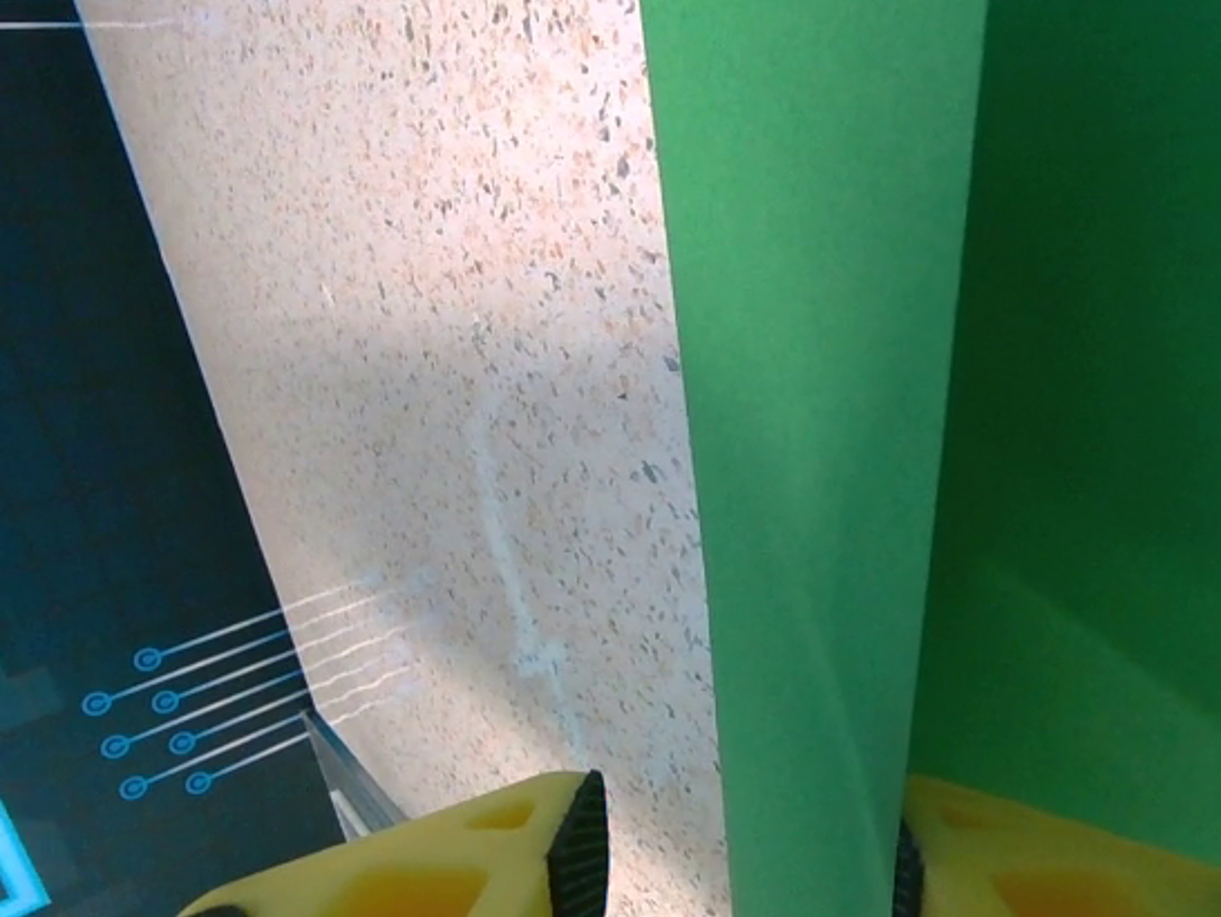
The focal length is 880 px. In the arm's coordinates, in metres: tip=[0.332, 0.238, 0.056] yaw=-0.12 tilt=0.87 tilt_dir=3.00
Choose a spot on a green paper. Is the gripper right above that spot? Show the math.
Green paper: pixel (812, 65)
Going straight down, the gripper lands at: (994, 639)
Offset right in the picture: about -0.009 m
Offset up in the picture: about 0.071 m
Picture right, in the arm's axes = (cos(yaw), sin(yaw)) = (cos(-0.12), sin(-0.12)) = (0.993, -0.120)
Picture up, in the arm's axes = (-sin(yaw), cos(yaw)) = (0.120, 0.993)
Move = offset right * picture right + offset up * picture up = -0.009 * (0.993, -0.120) + 0.071 * (0.120, 0.993) = (0.000, 0.072) m
New position = tip + move = (0.332, 0.238) + (0.000, 0.072) = (0.332, 0.310) m
Length of the move = sqrt(0.000^2 + 0.072^2) = 0.072 m
Lined up (within 0.02 m)? 0.072 >= 0.02, so no
